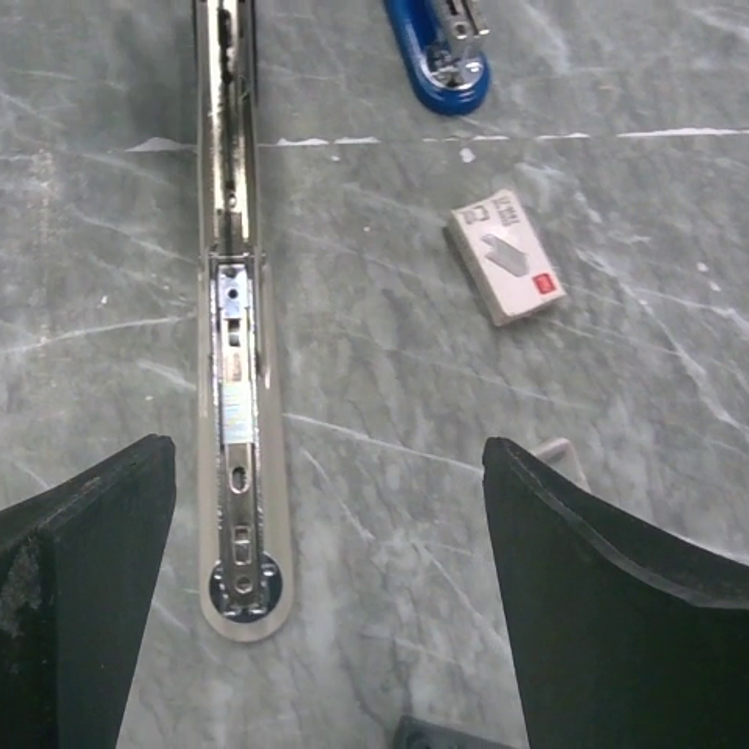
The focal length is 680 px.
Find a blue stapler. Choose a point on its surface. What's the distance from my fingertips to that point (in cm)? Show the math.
Where the fingertips would meet: at (324, 456), depth ≈ 14.9 cm
Blue stapler: at (442, 30), depth ≈ 30.1 cm
Ahead = object depth - fingertip depth = 30.1 - 14.9 = 15.2 cm
Right of the fingertips ≈ 4.7 cm
Down from the fingertips ≈ -17.1 cm
Total distance = sqrt(ahead^2 + right^2 + down^2) = sqrt(15.2^2 + 4.7^2 + (-17.1)^2) = 23.4 cm
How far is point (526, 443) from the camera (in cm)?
29.1
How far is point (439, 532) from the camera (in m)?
0.279
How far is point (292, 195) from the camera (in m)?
0.303
